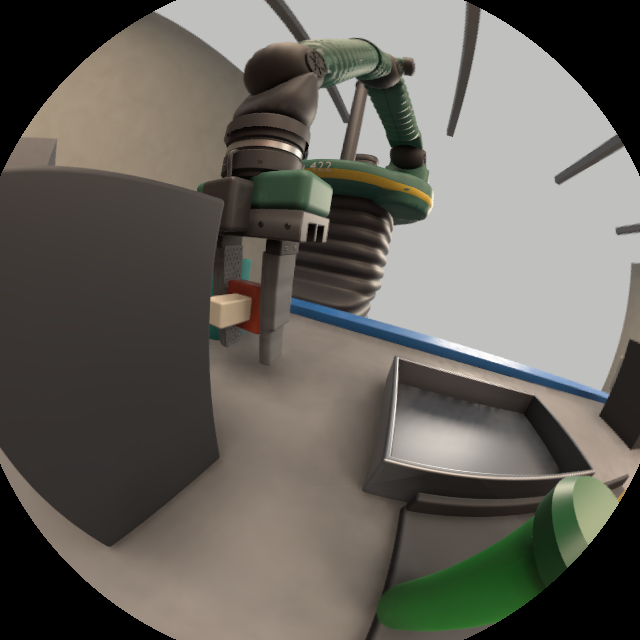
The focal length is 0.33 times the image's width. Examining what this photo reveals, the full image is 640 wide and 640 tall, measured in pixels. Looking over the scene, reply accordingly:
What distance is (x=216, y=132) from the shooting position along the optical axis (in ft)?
6.410

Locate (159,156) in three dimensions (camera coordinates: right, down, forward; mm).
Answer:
(-1908, -1944, 1444)

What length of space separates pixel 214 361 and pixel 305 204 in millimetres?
170

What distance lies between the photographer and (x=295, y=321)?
38.4cm

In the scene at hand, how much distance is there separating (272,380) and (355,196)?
0.522 m

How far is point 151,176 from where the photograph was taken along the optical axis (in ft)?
4.905

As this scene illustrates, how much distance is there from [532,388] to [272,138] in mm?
533

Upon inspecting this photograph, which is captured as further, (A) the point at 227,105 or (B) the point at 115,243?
(A) the point at 227,105

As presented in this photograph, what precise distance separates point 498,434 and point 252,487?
216mm

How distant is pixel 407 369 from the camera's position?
0.212 meters

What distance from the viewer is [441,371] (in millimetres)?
199

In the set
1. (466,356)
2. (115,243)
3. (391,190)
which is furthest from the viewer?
(391,190)

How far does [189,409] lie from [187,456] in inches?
1.07

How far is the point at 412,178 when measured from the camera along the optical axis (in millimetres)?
405

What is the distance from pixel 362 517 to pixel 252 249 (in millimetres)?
4237

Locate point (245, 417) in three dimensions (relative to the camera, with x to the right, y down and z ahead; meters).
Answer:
(-0.054, 0.070, 0.135)

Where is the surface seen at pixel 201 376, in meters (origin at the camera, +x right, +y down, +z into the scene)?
(-0.048, 0.023, 0.074)

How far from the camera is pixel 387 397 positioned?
157mm

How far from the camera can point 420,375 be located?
208 mm

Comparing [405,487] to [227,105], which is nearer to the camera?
[405,487]

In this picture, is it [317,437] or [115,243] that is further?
[317,437]

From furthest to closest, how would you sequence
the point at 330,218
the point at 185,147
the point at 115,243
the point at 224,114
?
the point at 224,114 → the point at 185,147 → the point at 330,218 → the point at 115,243

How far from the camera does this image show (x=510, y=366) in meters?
0.291
